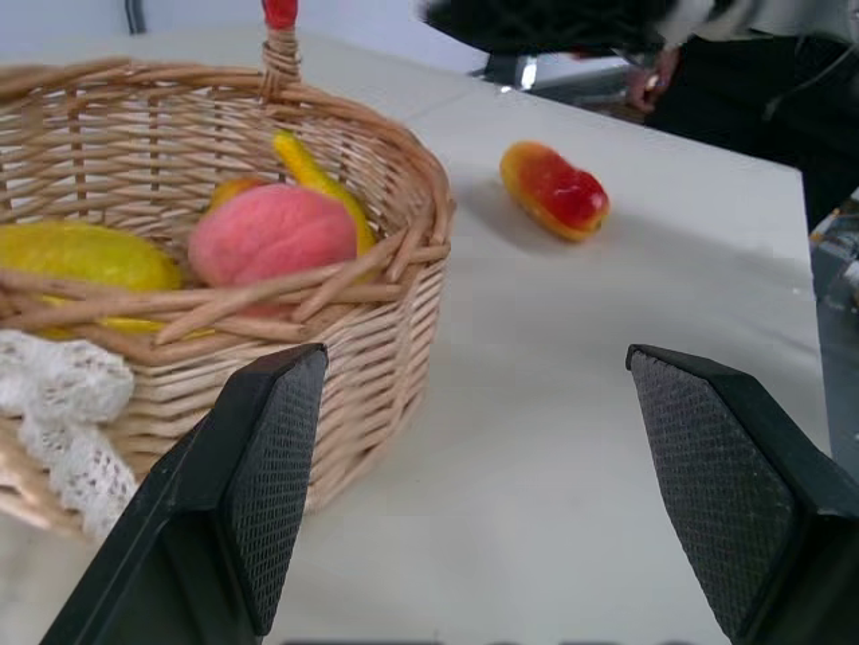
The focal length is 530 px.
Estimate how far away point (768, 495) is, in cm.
6.3
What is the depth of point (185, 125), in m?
0.255
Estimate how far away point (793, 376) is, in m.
0.296
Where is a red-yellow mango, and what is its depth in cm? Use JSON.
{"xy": [553, 188], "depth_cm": 37.4}
